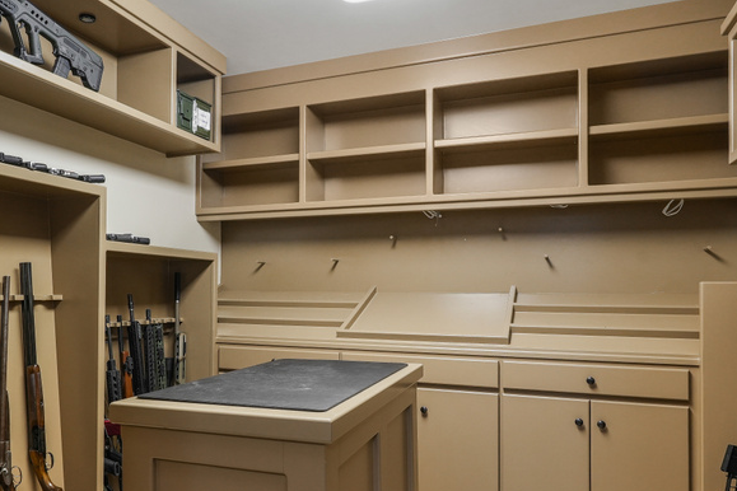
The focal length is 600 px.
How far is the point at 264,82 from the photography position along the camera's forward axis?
11.8 feet

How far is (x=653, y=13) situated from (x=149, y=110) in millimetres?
2356

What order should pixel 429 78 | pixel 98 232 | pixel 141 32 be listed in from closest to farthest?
pixel 98 232 → pixel 141 32 → pixel 429 78

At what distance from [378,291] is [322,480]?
2390mm

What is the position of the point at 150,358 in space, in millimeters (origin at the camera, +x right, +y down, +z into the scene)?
(-1068, 549, 2744)

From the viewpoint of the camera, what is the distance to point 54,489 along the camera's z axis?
1973 millimetres

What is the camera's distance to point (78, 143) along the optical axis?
2.65 metres

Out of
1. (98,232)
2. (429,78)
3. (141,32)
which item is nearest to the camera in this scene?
(98,232)

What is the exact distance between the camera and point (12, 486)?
1868mm

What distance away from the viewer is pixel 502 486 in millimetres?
2684

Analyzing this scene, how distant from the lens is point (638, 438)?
8.54 ft

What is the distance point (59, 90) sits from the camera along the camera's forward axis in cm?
223

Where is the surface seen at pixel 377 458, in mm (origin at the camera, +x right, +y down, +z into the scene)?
(19, 569, 1546)

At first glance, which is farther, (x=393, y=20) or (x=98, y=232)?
(x=393, y=20)

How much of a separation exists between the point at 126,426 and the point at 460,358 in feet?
6.07

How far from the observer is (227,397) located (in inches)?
51.8

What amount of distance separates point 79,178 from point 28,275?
0.42 m

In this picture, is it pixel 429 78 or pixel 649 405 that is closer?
pixel 649 405

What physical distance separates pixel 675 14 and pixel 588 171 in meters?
0.72

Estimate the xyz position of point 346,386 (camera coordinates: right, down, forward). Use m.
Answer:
(-0.06, 0.37, 1.53)

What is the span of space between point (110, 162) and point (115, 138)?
0.13 metres

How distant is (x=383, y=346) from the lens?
294cm

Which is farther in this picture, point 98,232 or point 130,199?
point 130,199
